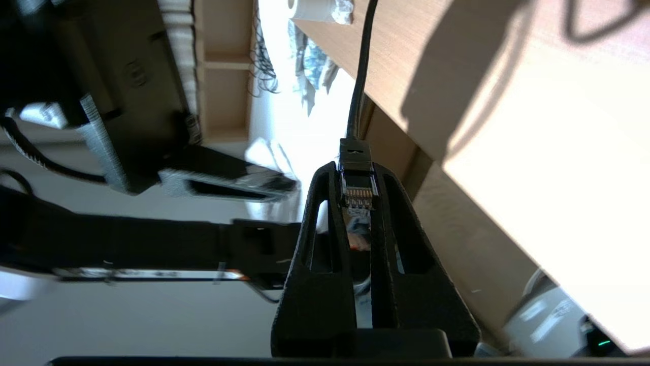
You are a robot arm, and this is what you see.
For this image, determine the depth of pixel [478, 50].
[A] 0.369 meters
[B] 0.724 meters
[A] 0.369 meters

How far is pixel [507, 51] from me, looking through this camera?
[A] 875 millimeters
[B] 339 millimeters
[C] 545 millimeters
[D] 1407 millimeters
[B] 339 millimeters

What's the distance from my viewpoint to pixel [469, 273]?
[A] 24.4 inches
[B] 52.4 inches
[B] 52.4 inches

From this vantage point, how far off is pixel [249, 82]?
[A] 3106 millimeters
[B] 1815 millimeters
[B] 1815 millimeters

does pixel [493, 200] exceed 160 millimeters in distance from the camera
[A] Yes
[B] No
[A] Yes

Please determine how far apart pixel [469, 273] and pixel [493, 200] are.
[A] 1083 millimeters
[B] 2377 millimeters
[A] 1083 millimeters

